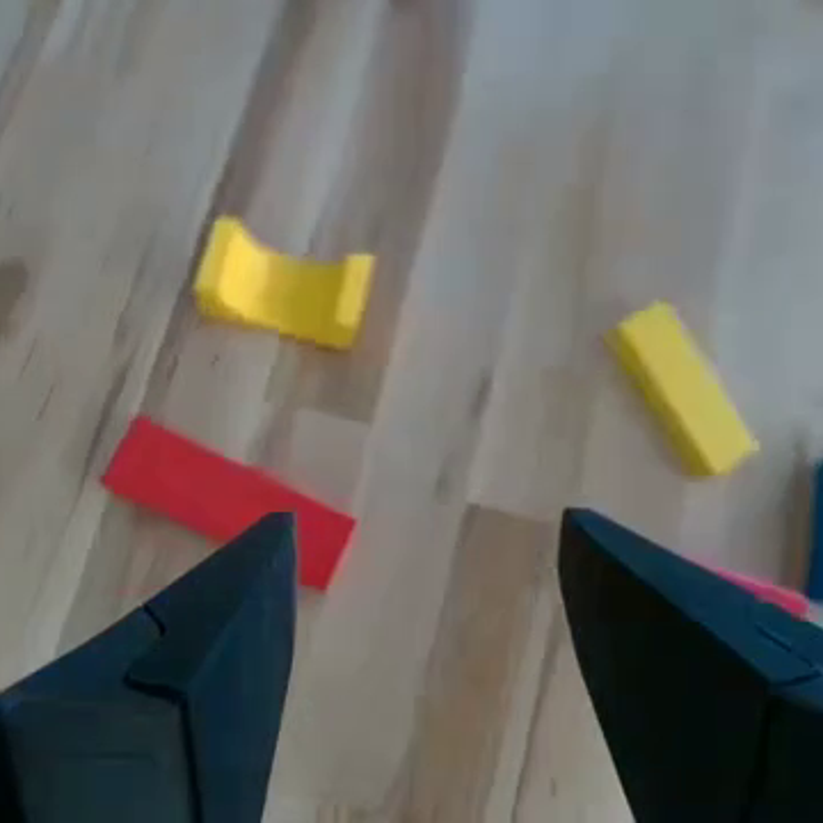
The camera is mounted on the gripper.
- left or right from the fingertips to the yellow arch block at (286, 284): left
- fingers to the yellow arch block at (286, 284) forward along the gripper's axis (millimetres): 199
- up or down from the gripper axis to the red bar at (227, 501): down
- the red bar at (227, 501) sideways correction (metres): left by 0.06
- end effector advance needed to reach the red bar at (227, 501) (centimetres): 15
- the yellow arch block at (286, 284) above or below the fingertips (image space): above
